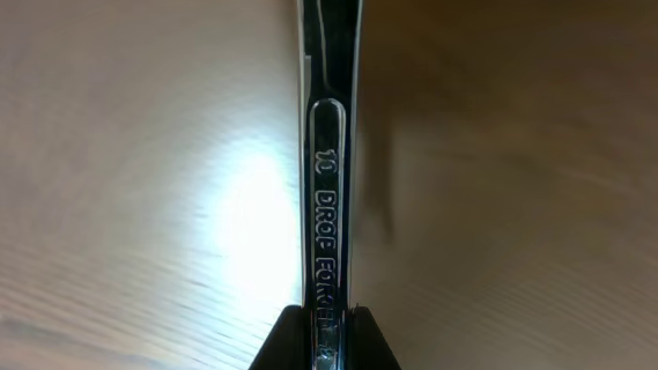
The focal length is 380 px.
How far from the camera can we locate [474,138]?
154mm

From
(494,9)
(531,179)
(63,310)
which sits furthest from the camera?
(63,310)

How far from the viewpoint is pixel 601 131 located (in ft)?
0.505

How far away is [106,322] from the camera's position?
0.194m

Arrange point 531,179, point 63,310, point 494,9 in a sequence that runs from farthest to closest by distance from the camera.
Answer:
point 63,310 → point 531,179 → point 494,9

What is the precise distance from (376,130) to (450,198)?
0.047 meters

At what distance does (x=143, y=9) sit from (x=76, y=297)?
14.4 cm

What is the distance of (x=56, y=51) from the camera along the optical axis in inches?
5.41

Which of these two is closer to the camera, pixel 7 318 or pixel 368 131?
pixel 368 131

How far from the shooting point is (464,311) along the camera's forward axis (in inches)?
7.67

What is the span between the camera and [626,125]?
0.501 feet

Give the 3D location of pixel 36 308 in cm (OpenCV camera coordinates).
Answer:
(-14.9, 6.3, 18.9)

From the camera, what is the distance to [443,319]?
0.197m

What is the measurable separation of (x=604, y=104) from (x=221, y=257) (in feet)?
0.580

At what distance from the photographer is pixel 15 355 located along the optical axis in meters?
0.204

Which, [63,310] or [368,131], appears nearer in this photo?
[368,131]

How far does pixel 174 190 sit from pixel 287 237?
54mm

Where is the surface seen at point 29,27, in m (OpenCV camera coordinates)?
(-0.106, -0.056, 0.134)

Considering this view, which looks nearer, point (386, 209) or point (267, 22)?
point (267, 22)

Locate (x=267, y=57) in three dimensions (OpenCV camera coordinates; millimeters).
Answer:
(-23, -47, 140)

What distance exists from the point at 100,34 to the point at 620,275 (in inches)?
10.09

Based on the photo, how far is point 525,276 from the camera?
7.31 inches

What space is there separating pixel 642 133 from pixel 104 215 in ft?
0.766
